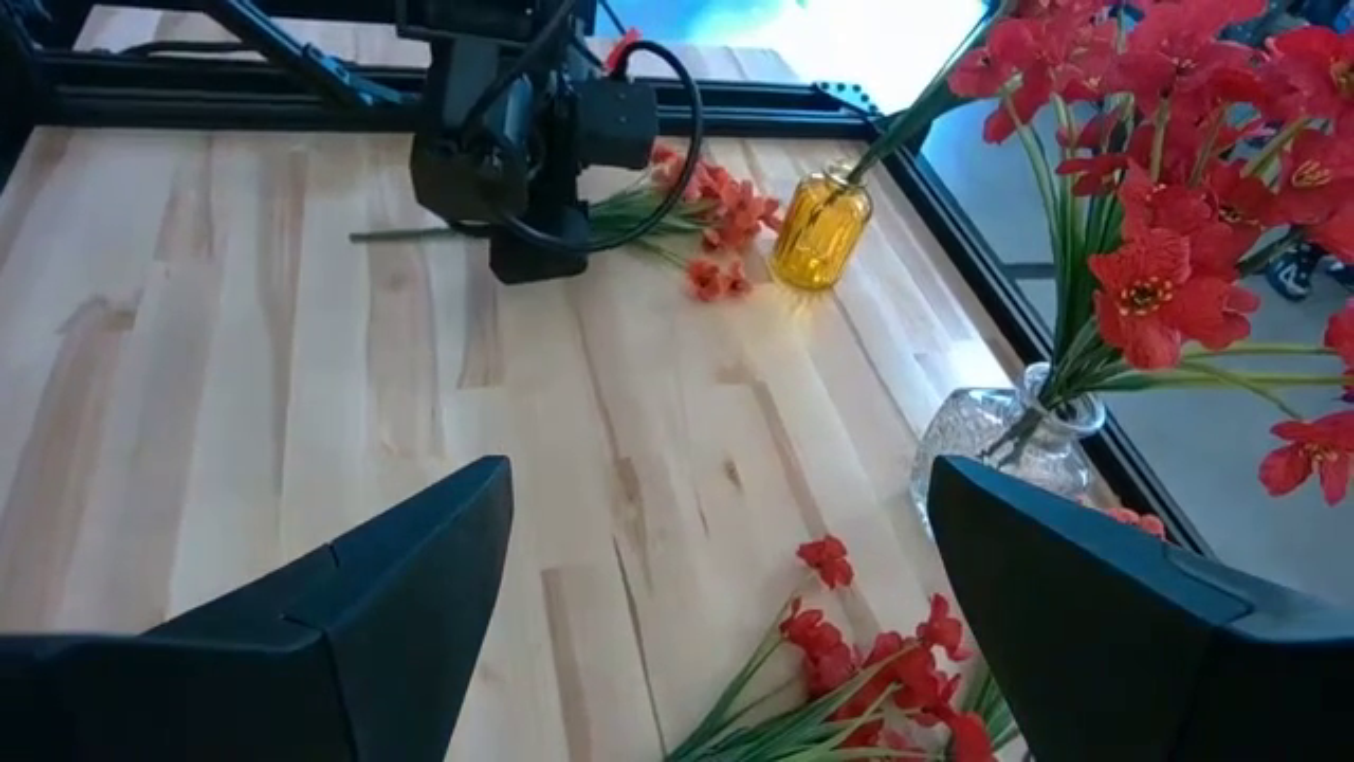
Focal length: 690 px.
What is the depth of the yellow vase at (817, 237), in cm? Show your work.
Physical size: about 10.0 cm
Opposite edges: (795, 287), (849, 167)
Size in pixels = sqrt((849 - 795)^2 + (287 - 167)^2) = 132 px
Distance = focal length * physical size / size in pixels = 690 * 10.0 / 132 = 52.3 cm
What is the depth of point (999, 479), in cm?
9.4
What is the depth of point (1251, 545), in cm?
159.9
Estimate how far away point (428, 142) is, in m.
0.325
